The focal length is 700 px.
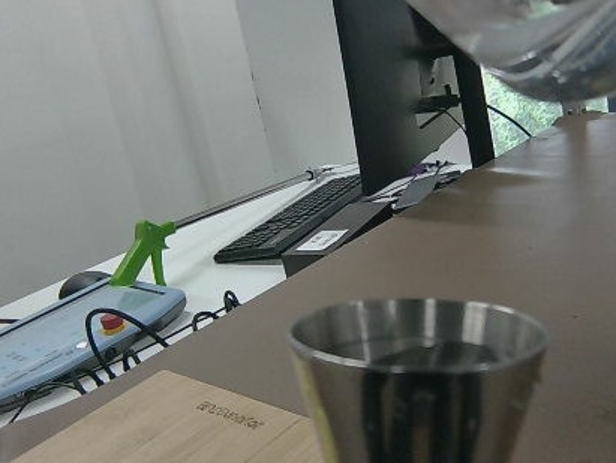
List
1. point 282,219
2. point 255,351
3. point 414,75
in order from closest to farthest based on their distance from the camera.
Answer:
point 255,351
point 414,75
point 282,219

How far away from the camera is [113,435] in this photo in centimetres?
53.4

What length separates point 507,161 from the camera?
111.0 centimetres

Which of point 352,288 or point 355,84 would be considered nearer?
point 352,288

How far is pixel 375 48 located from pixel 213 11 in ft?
5.193

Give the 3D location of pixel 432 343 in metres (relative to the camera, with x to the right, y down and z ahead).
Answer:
(0.026, 0.024, 0.146)

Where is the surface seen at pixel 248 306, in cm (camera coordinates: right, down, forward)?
(-6.4, 8.0, 75.8)

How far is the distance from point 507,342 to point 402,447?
0.038 m

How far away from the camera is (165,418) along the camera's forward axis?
1.772ft

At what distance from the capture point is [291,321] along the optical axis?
702mm

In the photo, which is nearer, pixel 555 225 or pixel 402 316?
pixel 402 316

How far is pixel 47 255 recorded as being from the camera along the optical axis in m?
2.677

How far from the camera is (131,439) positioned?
1.717 ft

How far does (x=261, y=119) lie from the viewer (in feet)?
8.052

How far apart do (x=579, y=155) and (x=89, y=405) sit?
0.791 meters

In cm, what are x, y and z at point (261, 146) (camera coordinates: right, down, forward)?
(-16.4, -30.5, 249.6)

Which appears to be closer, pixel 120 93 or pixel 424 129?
pixel 424 129

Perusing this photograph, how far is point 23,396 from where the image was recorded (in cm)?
87.6

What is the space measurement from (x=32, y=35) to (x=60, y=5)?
0.167 metres

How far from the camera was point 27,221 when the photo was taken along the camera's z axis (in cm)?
261.8

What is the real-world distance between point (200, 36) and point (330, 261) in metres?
1.842

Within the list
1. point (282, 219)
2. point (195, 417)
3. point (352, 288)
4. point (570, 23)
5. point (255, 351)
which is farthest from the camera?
point (282, 219)

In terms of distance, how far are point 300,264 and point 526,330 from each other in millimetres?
861
